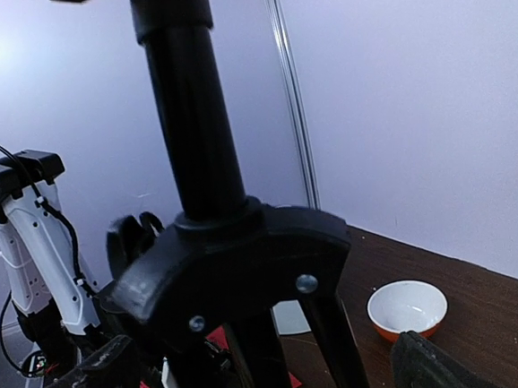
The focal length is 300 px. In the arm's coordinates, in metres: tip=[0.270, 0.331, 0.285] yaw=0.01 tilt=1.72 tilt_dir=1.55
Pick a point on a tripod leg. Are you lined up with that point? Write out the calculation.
Tripod leg: pixel (254, 342)
Going straight down, the gripper lands at: (266, 356)
Error right in the picture ≈ -0.001 m
Error up in the picture ≈ -0.005 m, after correcting for the viewing angle (in raw pixels, the point is above the landing spot)
Picture right, in the arm's axes = (cos(yaw), sin(yaw)) = (cos(0.01), sin(0.01)) = (1.000, 0.010)
Picture up, in the arm's axes = (-sin(yaw), cos(yaw)) = (-0.010, 1.000)
Move = error right · picture right + error up · picture up = -0.001 · (1.000, 0.010) + (-0.005) · (-0.010, 1.000) = (-0.001, -0.005) m
Goal = tip + move = (0.270, 0.331) + (-0.001, -0.005) = (0.269, 0.326) m
Distance to move = √((-0.001)² + (-0.005)²) = 0.005 m
Lined up (within 0.02 m)? 0.005 < 0.02, so yes
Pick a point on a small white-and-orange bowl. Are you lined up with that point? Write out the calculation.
Small white-and-orange bowl: pixel (401, 306)
Going straight down, the gripper lands at: (266, 356)
Error right in the picture ≈ 0.172 m
Error up in the picture ≈ 0.285 m
Picture right, in the arm's axes = (cos(yaw), sin(yaw)) = (cos(0.01), sin(0.01)) = (1.000, 0.010)
Picture up, in the arm's axes = (-sin(yaw), cos(yaw)) = (-0.010, 1.000)
Move = error right · picture right + error up · picture up = 0.172 · (1.000, 0.010) + 0.285 · (-0.010, 1.000) = (0.169, 0.287) m
Goal = tip + move = (0.270, 0.331) + (0.169, 0.287) = (0.439, 0.618) m
Distance to move = √(0.169² + 0.287²) = 0.333 m
Lined up (within 0.02 m)? 0.333 ≥ 0.02, so no
